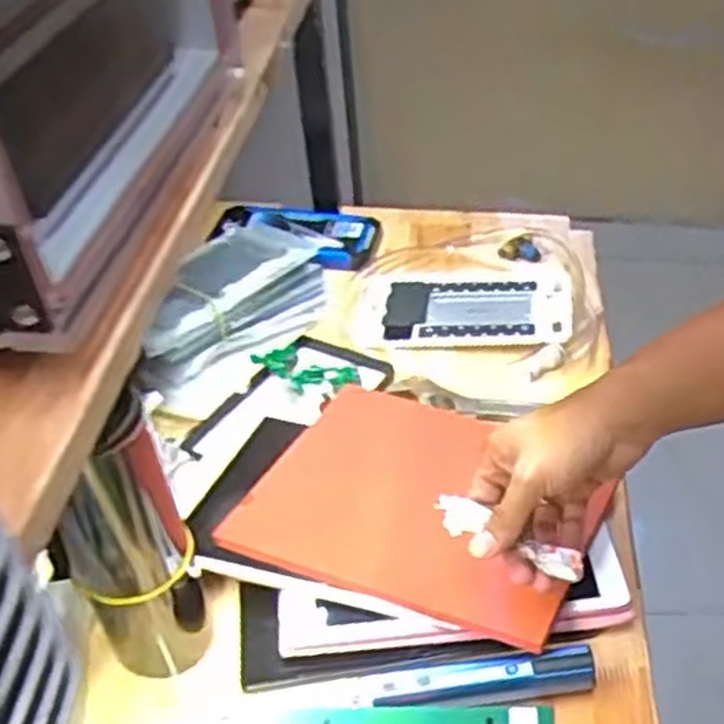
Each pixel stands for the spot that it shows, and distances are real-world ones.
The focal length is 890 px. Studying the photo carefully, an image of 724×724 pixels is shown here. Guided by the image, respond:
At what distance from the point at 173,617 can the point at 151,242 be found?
11.30 inches

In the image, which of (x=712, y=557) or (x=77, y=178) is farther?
(x=712, y=557)

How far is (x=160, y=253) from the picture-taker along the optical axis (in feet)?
1.402

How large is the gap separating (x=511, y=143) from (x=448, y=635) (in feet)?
5.264

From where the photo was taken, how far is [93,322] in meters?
0.374

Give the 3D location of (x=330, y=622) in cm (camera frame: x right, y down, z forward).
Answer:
(-2.0, 17.3, 58.5)

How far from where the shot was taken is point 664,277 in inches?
78.89

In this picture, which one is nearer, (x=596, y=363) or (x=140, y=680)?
(x=140, y=680)

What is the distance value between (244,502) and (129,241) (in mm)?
274

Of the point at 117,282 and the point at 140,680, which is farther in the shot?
the point at 140,680

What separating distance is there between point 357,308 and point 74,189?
0.500 m

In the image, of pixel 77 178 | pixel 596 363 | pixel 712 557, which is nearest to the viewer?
pixel 77 178

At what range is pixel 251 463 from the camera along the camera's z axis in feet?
2.294

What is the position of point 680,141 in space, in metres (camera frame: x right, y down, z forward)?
(0.743, -0.511, 2.052)

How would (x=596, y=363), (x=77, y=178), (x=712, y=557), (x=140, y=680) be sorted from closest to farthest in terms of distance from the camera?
(x=77, y=178), (x=140, y=680), (x=596, y=363), (x=712, y=557)

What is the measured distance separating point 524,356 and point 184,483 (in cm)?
31.9

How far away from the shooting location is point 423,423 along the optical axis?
0.724 meters

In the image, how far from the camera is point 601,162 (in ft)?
6.835

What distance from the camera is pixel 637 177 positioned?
6.895ft

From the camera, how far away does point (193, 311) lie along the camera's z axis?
79.2 cm

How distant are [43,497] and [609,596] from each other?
1.297 ft

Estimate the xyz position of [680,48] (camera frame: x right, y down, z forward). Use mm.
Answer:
(669, -650, 1868)

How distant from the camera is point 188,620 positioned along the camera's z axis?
60.8cm
